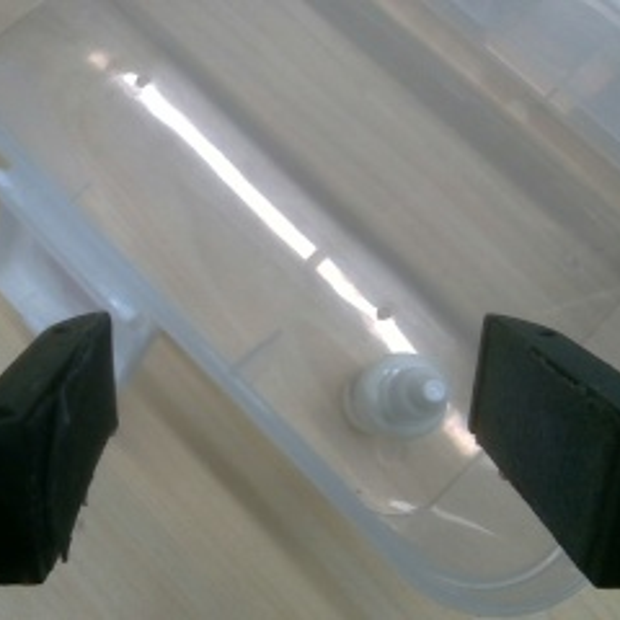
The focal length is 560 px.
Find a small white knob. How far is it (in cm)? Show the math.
Pixel: (393, 396)
Edges: (344, 395), (445, 395)
Apparent size = 445 - 344 = 101 px
Real size ~ 4.4 cm
Depth = focal length * real size / apparent size = 560 * 4.4 / 101 = 24.4 cm
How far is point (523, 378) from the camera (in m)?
0.088
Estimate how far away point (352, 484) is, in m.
0.242
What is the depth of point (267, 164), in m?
0.268
